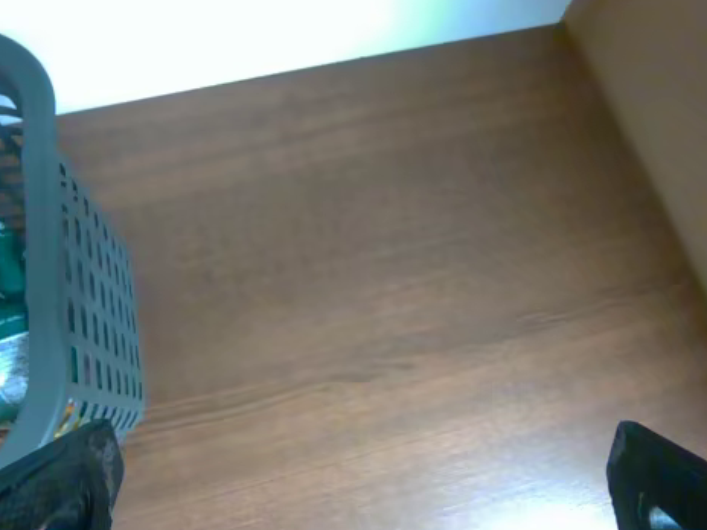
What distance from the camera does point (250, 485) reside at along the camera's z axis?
49.6cm

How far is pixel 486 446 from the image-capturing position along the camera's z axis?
1.700 ft

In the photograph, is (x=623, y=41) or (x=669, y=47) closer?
(x=669, y=47)

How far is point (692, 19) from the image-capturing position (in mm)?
534

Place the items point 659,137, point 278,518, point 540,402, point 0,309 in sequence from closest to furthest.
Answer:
point 0,309
point 278,518
point 540,402
point 659,137

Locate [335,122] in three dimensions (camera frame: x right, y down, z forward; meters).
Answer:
(-0.023, -0.186, 0.647)

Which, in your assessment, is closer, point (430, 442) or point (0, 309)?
point (0, 309)

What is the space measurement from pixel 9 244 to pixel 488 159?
0.523 m

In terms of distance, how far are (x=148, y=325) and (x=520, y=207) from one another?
461 mm

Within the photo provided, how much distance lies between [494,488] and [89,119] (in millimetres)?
648

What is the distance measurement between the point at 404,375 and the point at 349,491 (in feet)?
0.427

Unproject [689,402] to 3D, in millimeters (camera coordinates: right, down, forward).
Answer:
(380, 156, 545)

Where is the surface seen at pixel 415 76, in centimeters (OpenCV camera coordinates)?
(8.5, -26.0, 67.9)

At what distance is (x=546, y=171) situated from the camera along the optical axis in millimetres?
638

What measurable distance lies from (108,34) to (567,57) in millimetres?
603

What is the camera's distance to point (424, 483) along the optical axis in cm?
50.4

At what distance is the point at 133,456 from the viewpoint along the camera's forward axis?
50.0 cm

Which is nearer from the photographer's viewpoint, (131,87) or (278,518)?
(278,518)

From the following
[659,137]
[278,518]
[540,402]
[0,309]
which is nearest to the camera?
[0,309]

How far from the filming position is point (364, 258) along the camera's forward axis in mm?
584

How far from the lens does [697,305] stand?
0.585 metres

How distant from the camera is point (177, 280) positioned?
56.4 centimetres

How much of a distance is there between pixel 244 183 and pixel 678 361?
1.823 ft
